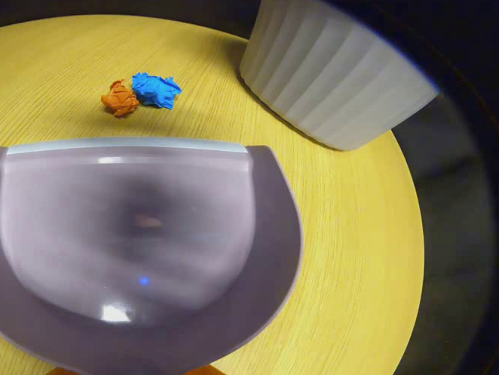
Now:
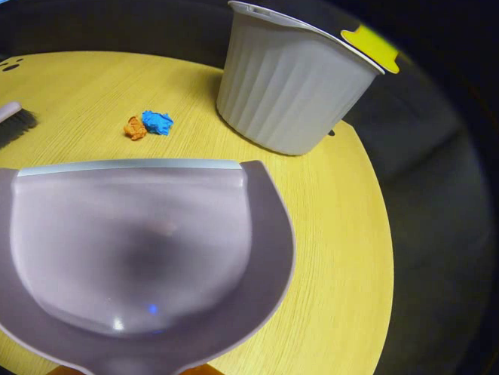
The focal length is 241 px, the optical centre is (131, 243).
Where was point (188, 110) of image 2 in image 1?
[199, 75]
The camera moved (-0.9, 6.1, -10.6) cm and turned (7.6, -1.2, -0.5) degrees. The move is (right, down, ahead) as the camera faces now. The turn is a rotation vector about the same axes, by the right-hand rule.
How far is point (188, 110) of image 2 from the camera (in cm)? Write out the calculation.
Match in image 1: (199, 75)
Lens distortion: too large to triangulate
Estimated depth ≈ 33.2 cm
